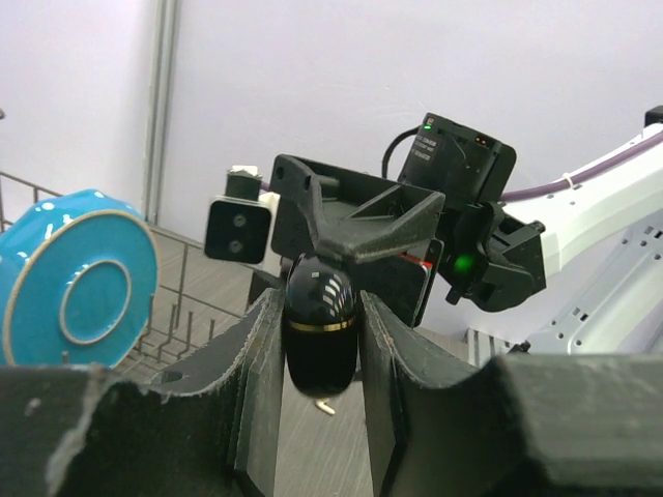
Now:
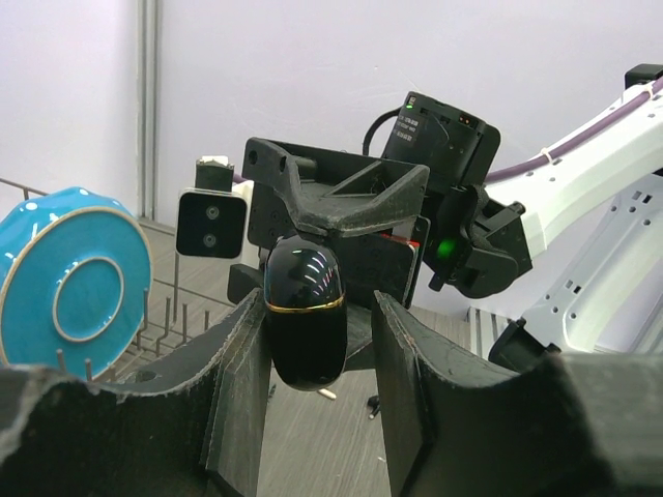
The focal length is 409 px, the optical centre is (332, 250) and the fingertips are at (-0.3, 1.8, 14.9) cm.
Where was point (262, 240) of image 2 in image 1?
[284, 250]
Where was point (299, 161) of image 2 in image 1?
[323, 180]
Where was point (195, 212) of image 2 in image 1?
[223, 219]
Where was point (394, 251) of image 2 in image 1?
[408, 270]
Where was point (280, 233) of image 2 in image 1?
[301, 246]
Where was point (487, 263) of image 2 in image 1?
[503, 278]
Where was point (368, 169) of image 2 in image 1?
[386, 193]
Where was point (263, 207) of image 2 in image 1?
[287, 219]
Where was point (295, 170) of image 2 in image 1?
[319, 190]
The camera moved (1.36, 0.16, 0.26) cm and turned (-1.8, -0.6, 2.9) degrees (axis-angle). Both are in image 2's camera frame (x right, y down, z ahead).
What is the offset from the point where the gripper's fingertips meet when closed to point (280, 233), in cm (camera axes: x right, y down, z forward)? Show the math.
Match in image 1: (301, 246)
Lens distortion: small
Without the rotation = (301, 246) rotated by (1.8, 0.6, -2.9) degrees = (305, 235)
Shift in x = 305 - 280 = 25 px
Pixels from centre = 305 - 332 = -27 px
Depth = (focal length · move right - pixels from centre · move ahead) / shift = (409 · 1.36 - (-27) · 0.26) / 25 = (556.24 - (-7.02)) / 25 = 563.26 / 25 = 22.5 cm
Right of the camera = (x - centre x) · depth / focal length = (280 - 332) · 22.5 / 409 = -2.9 cm
Down from the camera = (y - centre y) · depth / focal length = (233 - 250) · 22.5 / 409 = -0.9 cm
Offset = (right, down, depth) - fingertips = (-2.9, -0.9, 22.5) - (-0.3, 1.8, 14.9) = (-2.6, -2.7, 7.6) cm
Would the fingertips close on that exact spot? no
